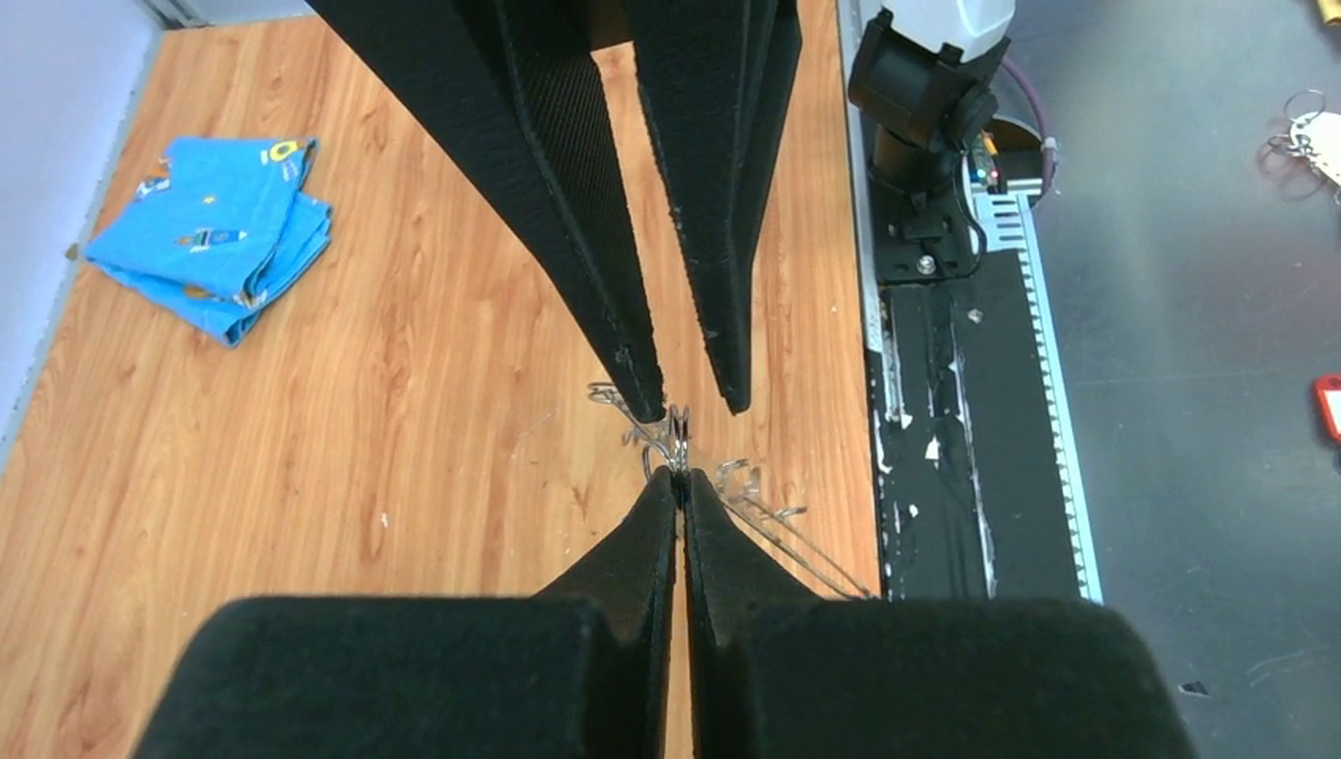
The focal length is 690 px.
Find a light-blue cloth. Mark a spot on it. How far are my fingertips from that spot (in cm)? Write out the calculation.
Where the fingertips would meet: pixel (679, 471), depth ≈ 14.9 cm
Light-blue cloth: pixel (215, 237), depth ≈ 59.0 cm
Forward = object depth − fingertip depth = 59.0 − 14.9 = 44.1 cm
Right of the fingertips ≈ -40.7 cm
Down from the fingertips ≈ -14.8 cm
Distance = √(forward² + right² + down²) = √(44.1² + (-40.7)² + (-14.8)²) = 61.8 cm
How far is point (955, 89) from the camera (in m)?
0.397
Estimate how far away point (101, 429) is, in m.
0.566
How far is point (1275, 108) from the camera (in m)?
0.515
